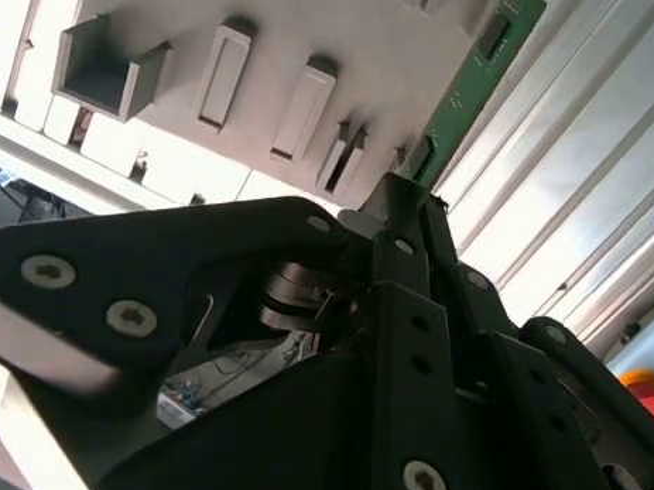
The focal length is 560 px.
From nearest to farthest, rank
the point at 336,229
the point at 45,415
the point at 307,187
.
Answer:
the point at 45,415, the point at 336,229, the point at 307,187

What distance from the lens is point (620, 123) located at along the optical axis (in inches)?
12.07

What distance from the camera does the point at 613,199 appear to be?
0.33 meters

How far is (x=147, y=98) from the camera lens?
310 millimetres

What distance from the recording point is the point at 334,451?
0.238 feet

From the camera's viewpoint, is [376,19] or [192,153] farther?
[192,153]

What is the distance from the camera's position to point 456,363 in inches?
4.34

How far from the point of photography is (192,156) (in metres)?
0.35

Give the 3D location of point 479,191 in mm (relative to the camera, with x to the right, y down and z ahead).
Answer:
(94, -33, 338)

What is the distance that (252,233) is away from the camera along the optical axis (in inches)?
4.12

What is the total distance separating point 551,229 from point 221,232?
0.963 ft

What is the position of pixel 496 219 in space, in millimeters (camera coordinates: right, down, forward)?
(107, -16, 347)

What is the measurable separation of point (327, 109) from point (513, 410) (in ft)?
0.82

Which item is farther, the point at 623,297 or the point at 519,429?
the point at 623,297

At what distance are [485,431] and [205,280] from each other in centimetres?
5.2

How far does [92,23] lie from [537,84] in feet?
0.77

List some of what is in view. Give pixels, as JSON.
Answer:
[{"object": "orange button", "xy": [647, 397]}]

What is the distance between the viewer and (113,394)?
73 mm
